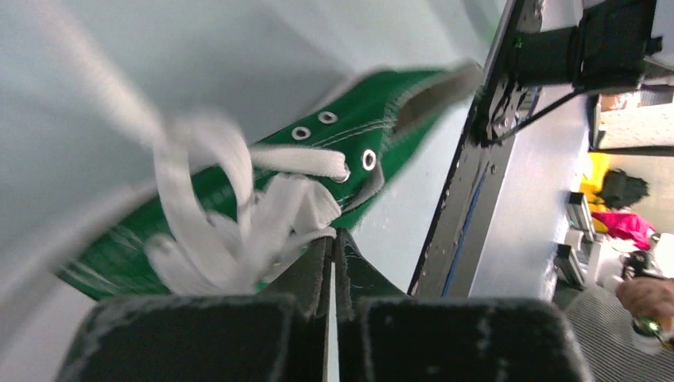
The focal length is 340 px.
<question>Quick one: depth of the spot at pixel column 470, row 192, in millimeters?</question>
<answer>The spot at pixel column 470, row 192 sits about 383 millimeters away.</answer>
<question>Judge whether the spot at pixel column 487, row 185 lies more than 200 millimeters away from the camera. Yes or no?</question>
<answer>Yes.</answer>
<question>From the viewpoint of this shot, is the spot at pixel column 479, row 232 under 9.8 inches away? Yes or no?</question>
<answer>No.</answer>
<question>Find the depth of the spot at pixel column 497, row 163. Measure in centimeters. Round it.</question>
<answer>Its depth is about 42 centimeters.</answer>
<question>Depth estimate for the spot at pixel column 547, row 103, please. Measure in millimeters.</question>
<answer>Estimated at 516 millimeters.</answer>
